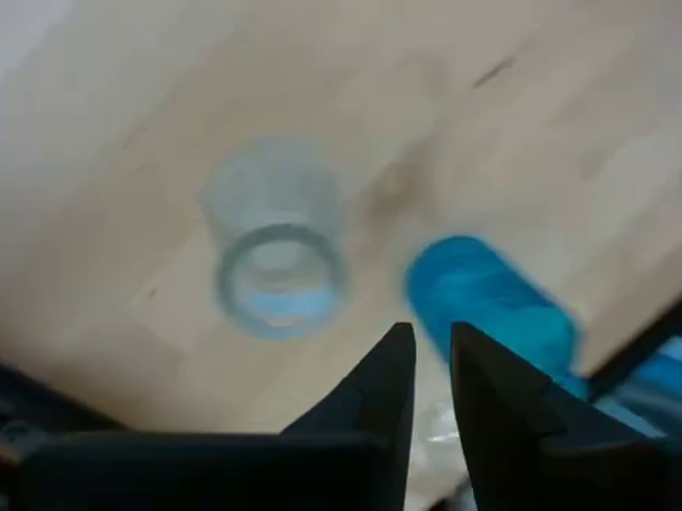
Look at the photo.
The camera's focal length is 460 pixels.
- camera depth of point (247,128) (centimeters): 23
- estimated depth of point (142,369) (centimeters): 27
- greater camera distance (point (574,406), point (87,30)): point (87,30)
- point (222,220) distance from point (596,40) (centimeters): 22
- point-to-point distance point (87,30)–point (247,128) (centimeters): 7
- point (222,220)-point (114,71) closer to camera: point (114,71)
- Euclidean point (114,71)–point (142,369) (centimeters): 16
